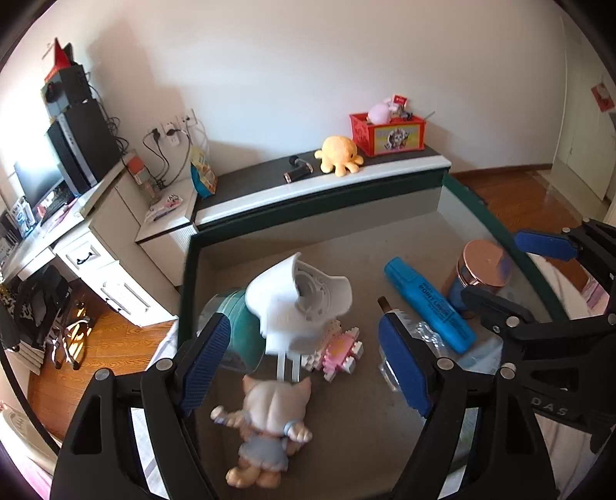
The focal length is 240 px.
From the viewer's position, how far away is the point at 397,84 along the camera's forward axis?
0.947 m

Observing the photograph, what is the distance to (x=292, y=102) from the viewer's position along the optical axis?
95.9cm

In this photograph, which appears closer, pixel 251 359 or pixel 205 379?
pixel 205 379

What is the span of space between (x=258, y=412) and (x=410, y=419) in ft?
0.346

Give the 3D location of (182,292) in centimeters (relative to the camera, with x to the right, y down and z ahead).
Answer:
(-9.5, 3.2, 16.9)

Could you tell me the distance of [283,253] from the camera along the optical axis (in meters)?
0.245

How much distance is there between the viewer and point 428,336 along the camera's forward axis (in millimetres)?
150

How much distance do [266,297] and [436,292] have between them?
0.139m

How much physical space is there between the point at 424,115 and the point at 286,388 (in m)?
1.503

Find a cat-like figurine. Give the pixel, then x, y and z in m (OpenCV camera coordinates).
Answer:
[269,423], at (-0.020, 0.101, 0.113)

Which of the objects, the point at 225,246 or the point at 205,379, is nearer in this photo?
the point at 205,379

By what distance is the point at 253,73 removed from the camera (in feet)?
2.700

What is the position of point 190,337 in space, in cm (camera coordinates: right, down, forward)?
(-8.3, 6.3, 15.4)

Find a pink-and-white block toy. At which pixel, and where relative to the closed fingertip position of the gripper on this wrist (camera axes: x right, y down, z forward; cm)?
[340,348], offset (2.6, 3.1, 2.1)

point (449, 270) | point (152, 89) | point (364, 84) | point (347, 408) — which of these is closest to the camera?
point (347, 408)

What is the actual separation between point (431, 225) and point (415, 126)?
97.8 cm

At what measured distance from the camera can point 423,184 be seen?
0.226 m

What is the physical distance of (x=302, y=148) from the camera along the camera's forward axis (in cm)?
114.5

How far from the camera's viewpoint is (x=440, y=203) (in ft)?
0.795
